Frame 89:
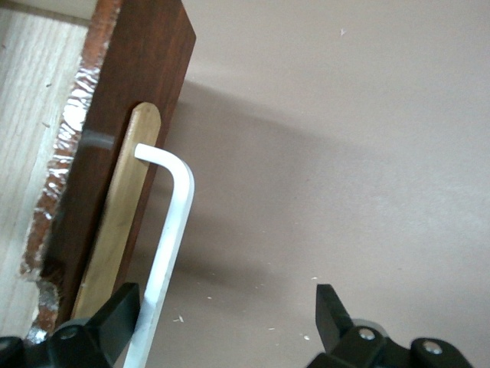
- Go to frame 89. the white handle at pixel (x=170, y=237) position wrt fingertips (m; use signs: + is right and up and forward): [-0.026, 0.040, -0.020]
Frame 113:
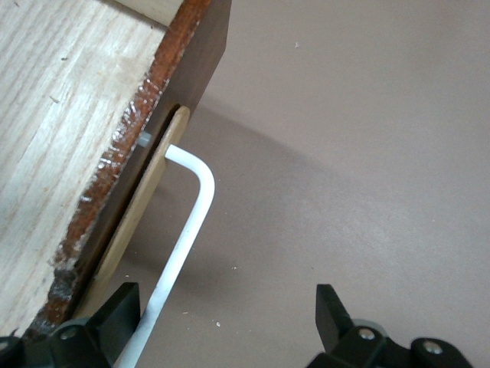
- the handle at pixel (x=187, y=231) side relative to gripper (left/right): left
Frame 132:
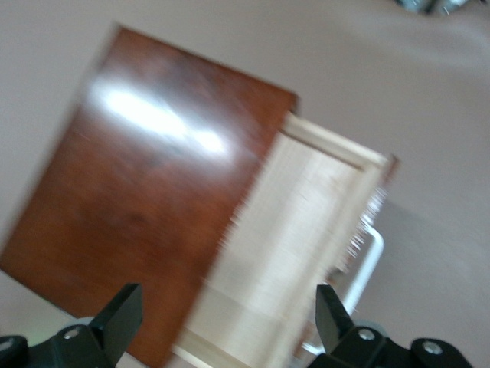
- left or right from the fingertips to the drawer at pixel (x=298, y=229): right
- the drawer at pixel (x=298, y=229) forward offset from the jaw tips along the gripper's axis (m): 0.236
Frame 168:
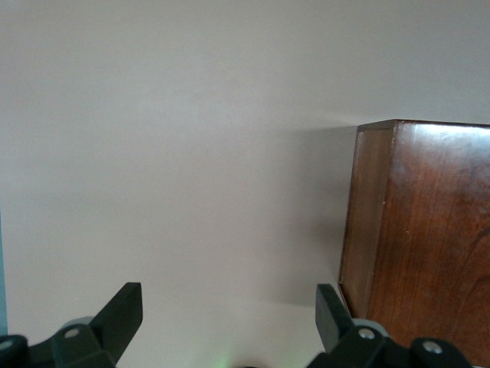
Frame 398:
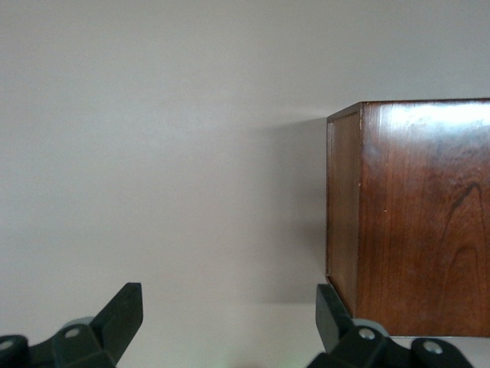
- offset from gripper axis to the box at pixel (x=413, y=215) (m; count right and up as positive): [0.244, 0.001]
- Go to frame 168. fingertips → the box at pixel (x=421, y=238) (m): 0.352
